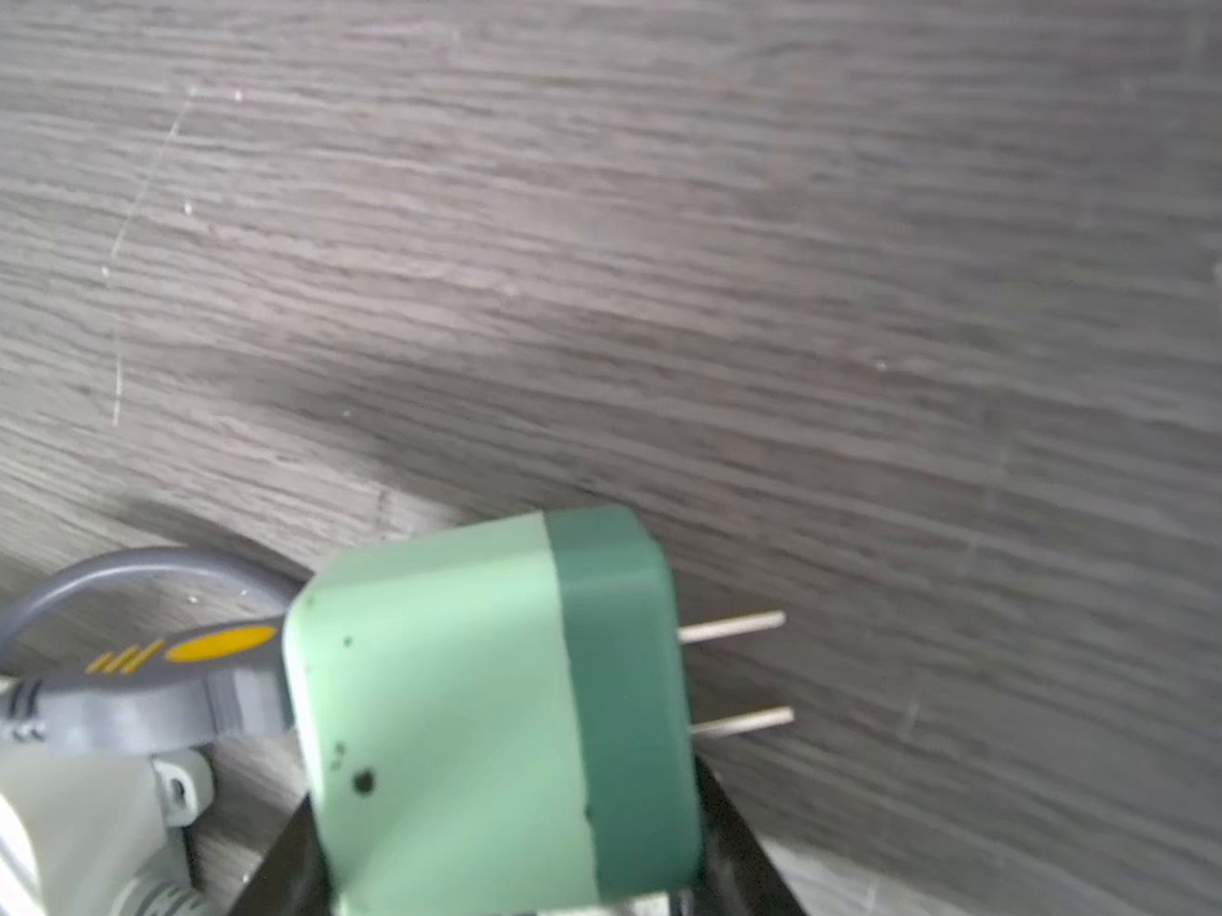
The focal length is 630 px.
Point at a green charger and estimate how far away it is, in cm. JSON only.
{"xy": [480, 650], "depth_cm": 6.6}
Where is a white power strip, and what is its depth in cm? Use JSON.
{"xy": [62, 829], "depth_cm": 11.4}
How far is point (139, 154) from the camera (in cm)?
10.9
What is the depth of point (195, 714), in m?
0.085
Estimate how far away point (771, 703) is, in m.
0.089
